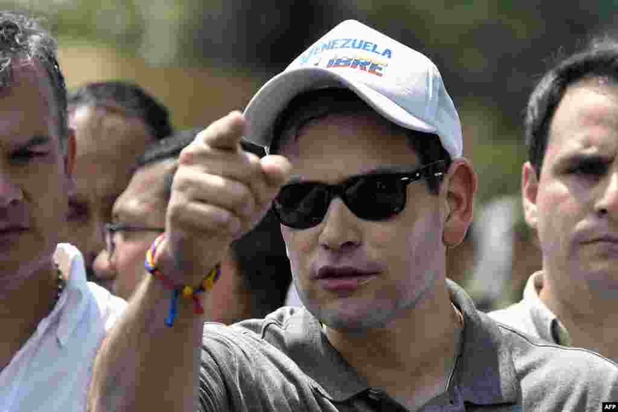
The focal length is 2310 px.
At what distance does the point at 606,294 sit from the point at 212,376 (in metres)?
2.51

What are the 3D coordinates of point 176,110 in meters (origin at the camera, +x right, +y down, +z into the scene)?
(-0.99, -0.72, 17.31)

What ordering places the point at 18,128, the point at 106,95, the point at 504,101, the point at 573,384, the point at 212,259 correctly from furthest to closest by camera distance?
the point at 504,101 > the point at 106,95 > the point at 18,128 > the point at 573,384 > the point at 212,259

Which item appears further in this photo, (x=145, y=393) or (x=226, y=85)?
(x=226, y=85)

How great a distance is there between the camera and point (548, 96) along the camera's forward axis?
25.6ft

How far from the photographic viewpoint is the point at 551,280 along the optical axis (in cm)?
722

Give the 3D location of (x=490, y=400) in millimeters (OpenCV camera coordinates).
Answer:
(404, 431, 5117)

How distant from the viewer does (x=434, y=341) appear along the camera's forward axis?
5434 millimetres

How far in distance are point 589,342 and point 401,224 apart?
210cm

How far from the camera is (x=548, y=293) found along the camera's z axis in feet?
23.8

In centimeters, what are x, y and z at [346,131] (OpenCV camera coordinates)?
(8, -17, 521)

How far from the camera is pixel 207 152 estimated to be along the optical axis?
3.82 meters

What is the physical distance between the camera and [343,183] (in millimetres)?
5121

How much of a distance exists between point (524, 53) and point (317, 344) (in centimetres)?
1399

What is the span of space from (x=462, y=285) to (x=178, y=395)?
8.10 meters

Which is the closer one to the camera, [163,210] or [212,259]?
[212,259]

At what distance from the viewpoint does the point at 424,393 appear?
17.2 ft

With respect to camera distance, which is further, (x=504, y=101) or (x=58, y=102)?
(x=504, y=101)

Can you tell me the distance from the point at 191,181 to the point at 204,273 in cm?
24

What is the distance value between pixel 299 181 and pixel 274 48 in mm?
14415

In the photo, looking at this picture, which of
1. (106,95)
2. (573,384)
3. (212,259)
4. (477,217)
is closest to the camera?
(212,259)

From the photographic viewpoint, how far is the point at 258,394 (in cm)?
493

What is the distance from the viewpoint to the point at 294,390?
5.04 meters
